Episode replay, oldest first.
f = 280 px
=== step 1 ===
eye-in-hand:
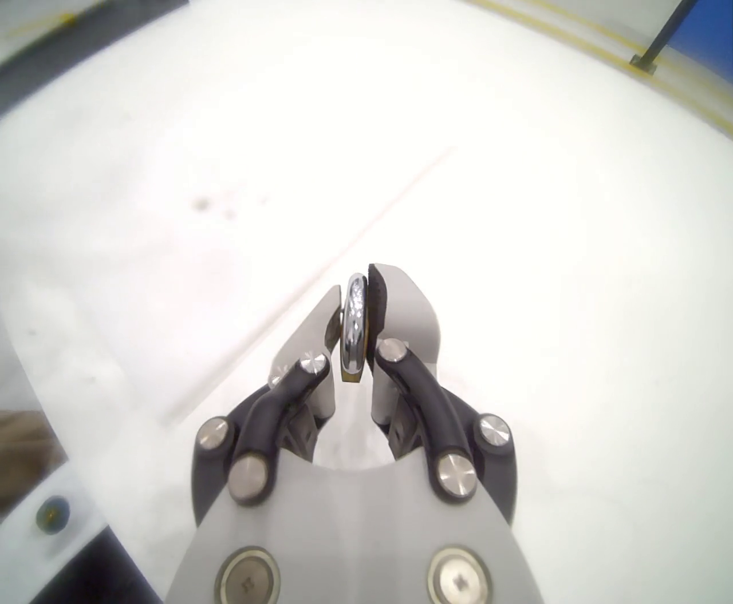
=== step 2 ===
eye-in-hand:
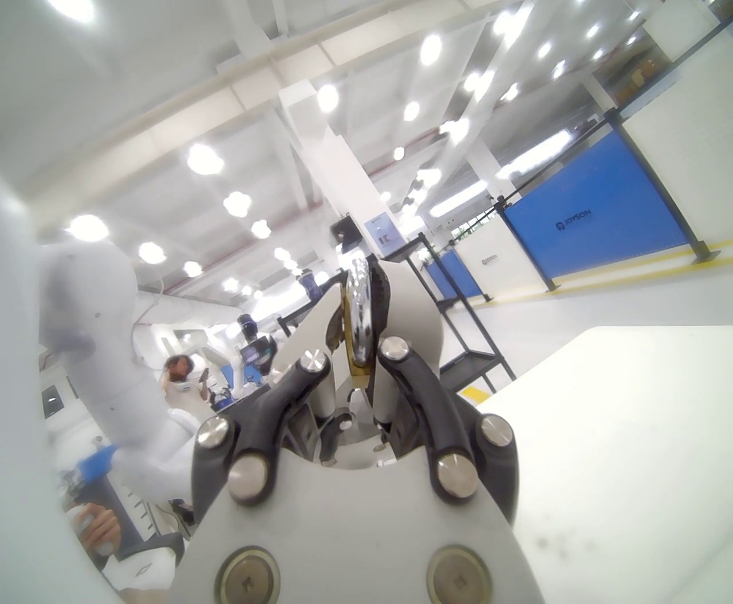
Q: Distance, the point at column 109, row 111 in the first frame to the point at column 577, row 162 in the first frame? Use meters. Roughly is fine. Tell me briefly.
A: Around 0.47 m.
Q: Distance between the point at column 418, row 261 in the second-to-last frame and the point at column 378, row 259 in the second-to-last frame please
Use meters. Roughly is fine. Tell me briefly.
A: About 0.03 m.
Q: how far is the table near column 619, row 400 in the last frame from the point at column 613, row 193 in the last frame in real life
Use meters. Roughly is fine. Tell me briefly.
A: approx 2.20 m
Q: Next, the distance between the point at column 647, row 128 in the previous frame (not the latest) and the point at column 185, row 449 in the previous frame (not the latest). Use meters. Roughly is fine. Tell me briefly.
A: ~0.47 m
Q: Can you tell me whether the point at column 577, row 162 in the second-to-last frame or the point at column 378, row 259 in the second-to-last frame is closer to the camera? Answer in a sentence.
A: I'd say the point at column 378, row 259 in the second-to-last frame.
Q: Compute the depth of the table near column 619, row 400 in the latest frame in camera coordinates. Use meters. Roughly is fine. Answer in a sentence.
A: The camera is 0.38 m from the table near column 619, row 400 in the latest frame.
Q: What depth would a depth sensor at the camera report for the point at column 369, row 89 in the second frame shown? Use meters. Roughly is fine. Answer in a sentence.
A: It's about 3.87 m away.
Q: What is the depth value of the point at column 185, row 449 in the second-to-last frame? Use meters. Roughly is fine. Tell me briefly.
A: Roughly 0.16 m from the viewpoint.
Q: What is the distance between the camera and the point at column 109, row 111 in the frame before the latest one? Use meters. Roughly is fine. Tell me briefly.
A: 0.27 m from the camera.
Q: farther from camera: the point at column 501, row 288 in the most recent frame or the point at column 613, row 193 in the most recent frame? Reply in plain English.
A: The point at column 501, row 288 in the most recent frame, I'd say.
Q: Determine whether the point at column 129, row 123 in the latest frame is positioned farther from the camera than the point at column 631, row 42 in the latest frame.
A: no
